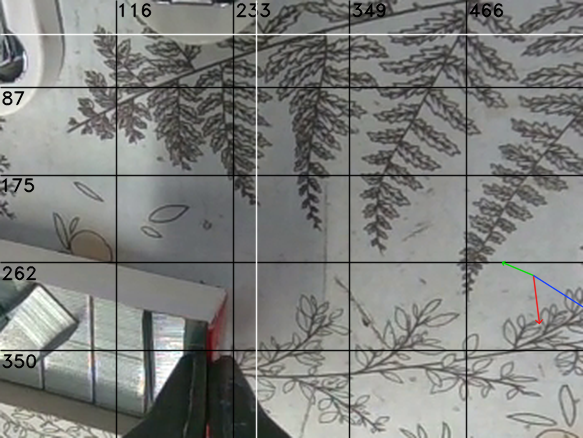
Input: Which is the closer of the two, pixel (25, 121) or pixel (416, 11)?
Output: Pixel (416, 11).
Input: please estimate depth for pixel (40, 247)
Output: 15.6 cm.
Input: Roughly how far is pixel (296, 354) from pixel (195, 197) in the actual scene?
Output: 4.0 cm.
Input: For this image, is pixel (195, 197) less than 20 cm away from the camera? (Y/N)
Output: Y.
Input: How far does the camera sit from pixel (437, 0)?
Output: 11.8 cm.
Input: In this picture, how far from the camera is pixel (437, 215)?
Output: 13.2 cm.
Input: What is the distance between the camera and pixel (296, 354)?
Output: 15.2 cm.
